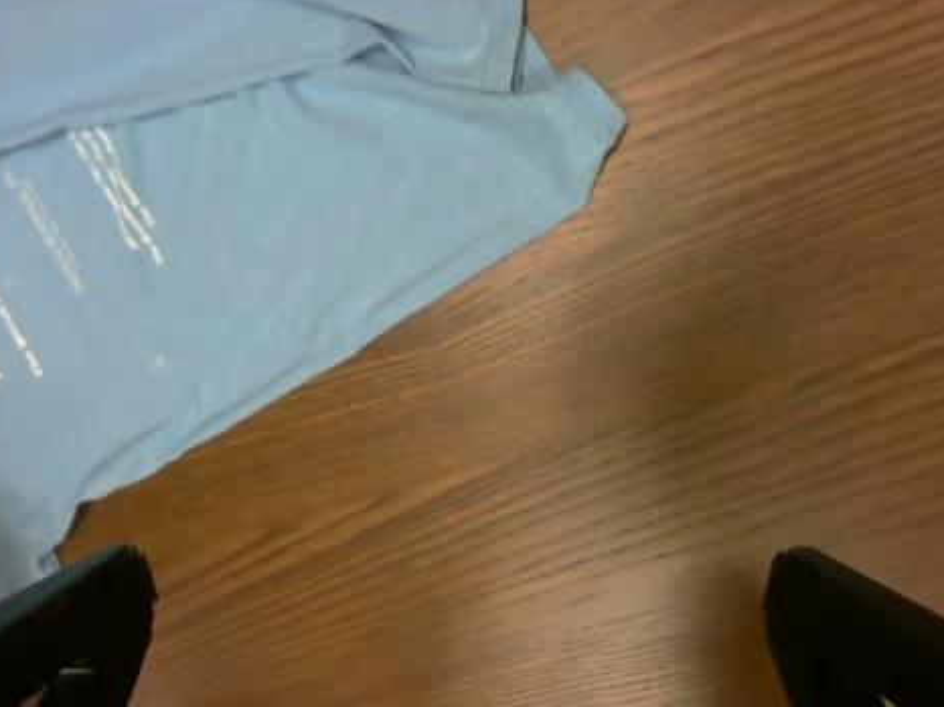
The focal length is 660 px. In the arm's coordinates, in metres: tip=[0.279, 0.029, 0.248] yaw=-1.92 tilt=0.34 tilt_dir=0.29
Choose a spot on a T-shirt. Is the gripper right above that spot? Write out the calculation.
T-shirt: pixel (173, 171)
Spot straight below the gripper: (563, 334)
Error right in the image ≈ -0.225 m
Error up in the image ≈ 0.087 m
Image right, in the arm's axes = (cos(yaw), sin(yaw)) = (cos(-1.92), sin(-1.92)) = (-0.342, -0.940)
Image up, in the arm's axes = (-sin(yaw), cos(yaw)) = (0.940, -0.342)
Move = error right × image right + error up × image up = -0.225 × (-0.342, -0.940) + 0.087 × (0.940, -0.342) = (0.159, 0.182) m
Target = tip + move = (0.279, 0.029) + (0.159, 0.182) = (0.438, 0.211) m
Length of the move = √(0.159² + 0.182²) = 0.242 m
Lined up (within 0.02 m)? 0.242 ≥ 0.02, so no
